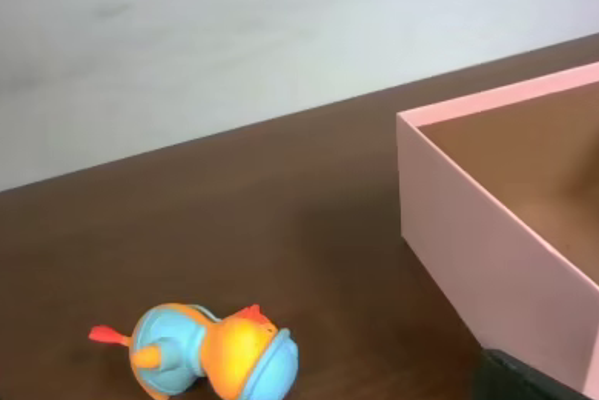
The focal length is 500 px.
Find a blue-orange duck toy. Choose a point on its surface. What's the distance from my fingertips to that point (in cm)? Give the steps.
Where the fingertips would meet: pixel (232, 379), depth: about 9.5 cm
Blue-orange duck toy: pixel (189, 345), depth: about 27.7 cm
Forward = object depth - fingertip depth = 27.7 - 9.5 = 18.2 cm
Right of the fingertips: about -2.6 cm
Down from the fingertips: about 4.5 cm
Straight-line distance = sqrt(forward^2 + right^2 + down^2) = sqrt(18.2^2 + (-2.6)^2 + 4.5^2) = 18.9 cm
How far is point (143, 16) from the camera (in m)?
0.555
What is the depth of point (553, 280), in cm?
20.3
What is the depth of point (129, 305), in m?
0.385
